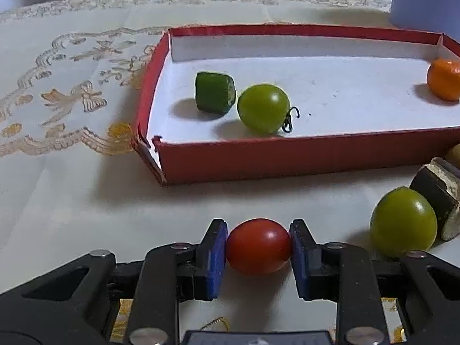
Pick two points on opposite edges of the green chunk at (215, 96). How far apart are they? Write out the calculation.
True size ≈ 3.1 cm
Edges: (215, 72), (215, 115)
Size in the image = 115 − 72 = 43 px
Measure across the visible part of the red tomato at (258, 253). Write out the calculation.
True size ≈ 2.2 cm
Edges: (258, 218), (258, 275)
Size in the image = 275 − 218 = 57 px
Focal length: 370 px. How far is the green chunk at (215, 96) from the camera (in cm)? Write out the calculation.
Distance = focal length × true size ÷ size in the image = 370 × 3.1 ÷ 43 = 26.7 cm
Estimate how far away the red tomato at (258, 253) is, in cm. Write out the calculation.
Distance = focal length × true size ÷ size in the image = 370 × 2.2 ÷ 57 = 14.3 cm
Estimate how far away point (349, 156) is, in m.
0.214
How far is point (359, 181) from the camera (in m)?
0.219
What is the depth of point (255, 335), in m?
0.061
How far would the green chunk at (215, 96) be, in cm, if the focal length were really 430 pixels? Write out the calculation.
Distance = focal length × true size ÷ size in the image = 430 × 3.1 ÷ 43 = 31.0 cm
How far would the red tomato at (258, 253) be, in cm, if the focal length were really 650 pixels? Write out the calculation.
Distance = focal length × true size ÷ size in the image = 650 × 2.2 ÷ 57 = 25.1 cm
